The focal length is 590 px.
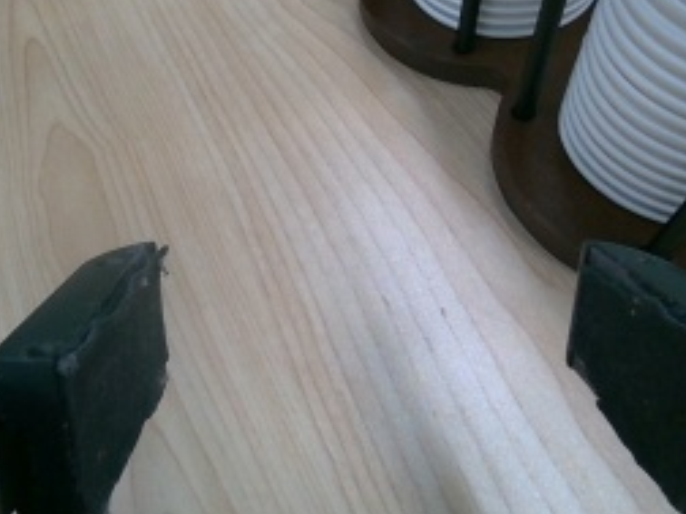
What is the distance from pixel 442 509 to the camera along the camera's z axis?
154 mm

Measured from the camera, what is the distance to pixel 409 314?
7.14 inches

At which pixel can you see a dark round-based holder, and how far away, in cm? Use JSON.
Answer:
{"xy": [545, 189], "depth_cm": 18.9}

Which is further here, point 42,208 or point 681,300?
point 42,208

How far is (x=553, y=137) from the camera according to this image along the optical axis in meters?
0.198

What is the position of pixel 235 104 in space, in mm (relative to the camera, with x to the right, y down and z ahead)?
(-42, -60, 230)

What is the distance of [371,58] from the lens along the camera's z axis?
0.783 feet

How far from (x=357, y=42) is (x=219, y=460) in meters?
0.171

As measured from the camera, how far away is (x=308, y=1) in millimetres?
259

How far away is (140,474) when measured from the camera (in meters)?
0.162

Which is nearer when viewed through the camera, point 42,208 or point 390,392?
point 390,392

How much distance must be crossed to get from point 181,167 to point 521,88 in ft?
0.401

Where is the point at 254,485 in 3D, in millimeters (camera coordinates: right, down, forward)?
(-24, 61, 159)

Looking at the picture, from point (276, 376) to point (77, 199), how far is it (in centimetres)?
10.2

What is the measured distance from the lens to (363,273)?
0.622 ft

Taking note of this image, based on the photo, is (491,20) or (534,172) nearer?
(534,172)

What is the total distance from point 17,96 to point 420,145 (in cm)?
16.8

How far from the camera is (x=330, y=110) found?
0.225m
